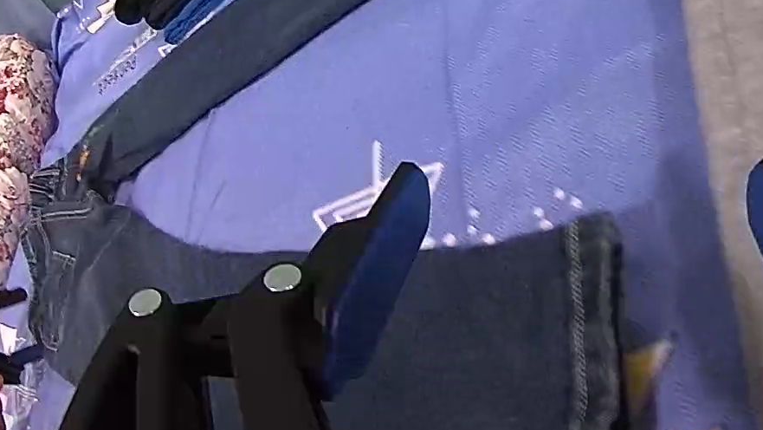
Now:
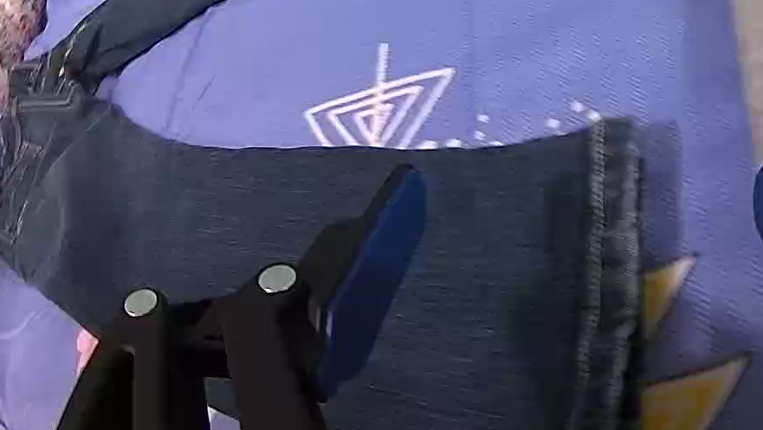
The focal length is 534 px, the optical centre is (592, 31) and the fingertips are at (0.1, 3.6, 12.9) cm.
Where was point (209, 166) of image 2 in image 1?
[231, 271]
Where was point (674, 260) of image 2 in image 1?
[654, 342]
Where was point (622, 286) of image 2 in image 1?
[604, 376]
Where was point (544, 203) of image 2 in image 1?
[531, 298]
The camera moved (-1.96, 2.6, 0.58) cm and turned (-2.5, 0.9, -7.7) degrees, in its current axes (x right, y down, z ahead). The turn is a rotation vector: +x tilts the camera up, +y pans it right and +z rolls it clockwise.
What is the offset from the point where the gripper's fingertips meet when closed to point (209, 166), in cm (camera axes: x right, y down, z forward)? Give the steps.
In image 1: (231, 271)
Lens distortion: too large to triangulate
Depth ≈ 23.4 cm
Right of the camera ≈ -21.3 cm
Down from the camera ≈ 7.5 cm
Offset = (right, down, depth) − fingertips = (-21.3, 7.5, 23.4) − (0.1, 3.6, 12.9) = (-21.4, 3.9, 10.5) cm
If I closed now, would that point be between the fingertips? no
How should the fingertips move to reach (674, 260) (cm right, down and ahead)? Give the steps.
In image 1: (654, 342)
Lens distortion: significant, but it mostly cancels in the depth
Without the rotation = (654, 342) rotated by (2.5, -0.9, 7.7) degrees = (605, 316)
Parallax in x = 605 − 674 = -69 px
Pixels from centre = 605 − 592 = 13 px
Depth = (focal length × move right − pixels from centre × move ahead) ÷ parallax = (534 × (-1.96) − 13 × 0.58) ÷ (-69) = (-1046.64 − 7.54) ÷ (-69) = -1054.18 ÷ (-69) = 15.3 cm
Right of the camera ≈ 2.5 cm
Down from the camera ≈ 7.1 cm
Offset = (right, down, depth) − fingertips = (2.5, 7.1, 15.3) − (0.1, 3.6, 12.9) = (2.4, 3.5, 2.4) cm
If I closed now, would that point be between the fingertips? no
